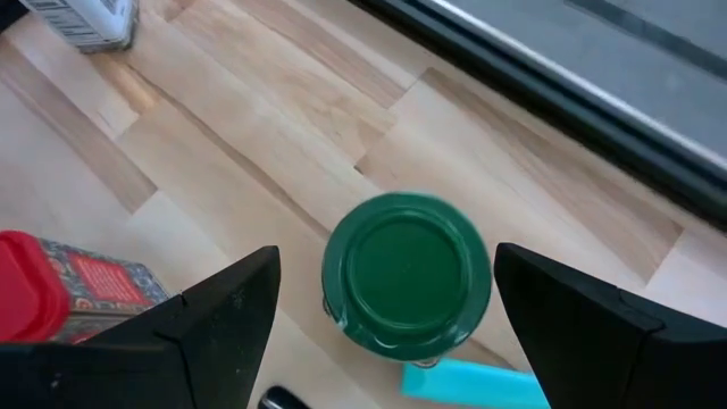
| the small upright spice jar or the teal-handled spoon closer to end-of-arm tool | The small upright spice jar |
